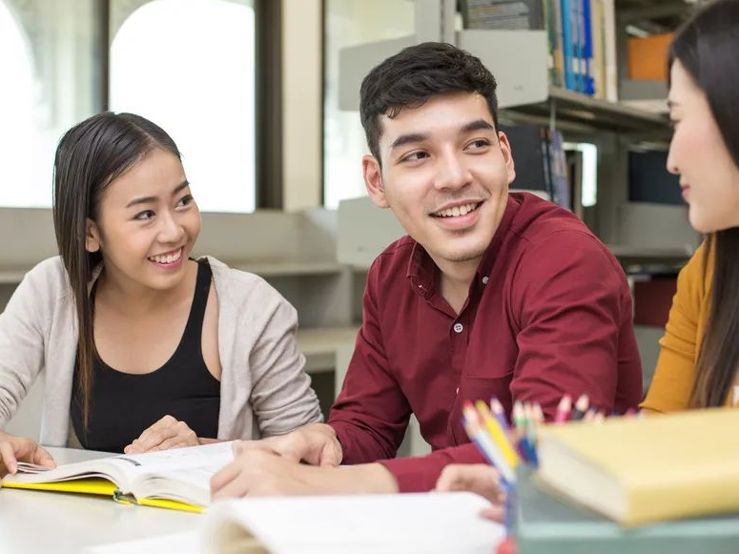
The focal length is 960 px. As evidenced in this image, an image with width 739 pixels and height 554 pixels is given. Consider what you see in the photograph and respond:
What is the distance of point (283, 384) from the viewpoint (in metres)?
1.67

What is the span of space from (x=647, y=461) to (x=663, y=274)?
3.08 meters

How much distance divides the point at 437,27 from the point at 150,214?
112cm

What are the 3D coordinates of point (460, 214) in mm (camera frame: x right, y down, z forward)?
(127, -88, 1347)

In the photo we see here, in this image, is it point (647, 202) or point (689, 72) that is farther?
point (647, 202)

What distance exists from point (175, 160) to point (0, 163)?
2.42 m

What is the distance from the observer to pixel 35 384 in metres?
2.65

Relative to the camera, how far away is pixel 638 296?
3.47 metres

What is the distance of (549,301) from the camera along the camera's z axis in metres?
1.20

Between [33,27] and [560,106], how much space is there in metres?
2.19

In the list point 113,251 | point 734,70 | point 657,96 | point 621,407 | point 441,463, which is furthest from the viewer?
point 657,96

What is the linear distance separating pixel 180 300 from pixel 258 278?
0.15 m

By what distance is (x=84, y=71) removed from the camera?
13.1 feet

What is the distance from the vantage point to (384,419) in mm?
1474

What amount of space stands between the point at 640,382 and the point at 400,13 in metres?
4.25

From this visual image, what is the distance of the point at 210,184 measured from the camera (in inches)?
180

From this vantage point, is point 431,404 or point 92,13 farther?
point 92,13

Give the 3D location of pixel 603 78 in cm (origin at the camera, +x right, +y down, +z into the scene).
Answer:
(73, -62, 301)

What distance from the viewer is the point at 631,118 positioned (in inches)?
128

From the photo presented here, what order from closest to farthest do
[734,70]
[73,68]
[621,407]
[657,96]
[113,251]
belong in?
[734,70], [621,407], [113,251], [657,96], [73,68]

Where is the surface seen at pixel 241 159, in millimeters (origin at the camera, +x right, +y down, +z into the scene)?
(-616, -566, 4667)

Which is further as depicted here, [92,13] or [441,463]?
[92,13]

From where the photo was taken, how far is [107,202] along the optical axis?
5.37ft
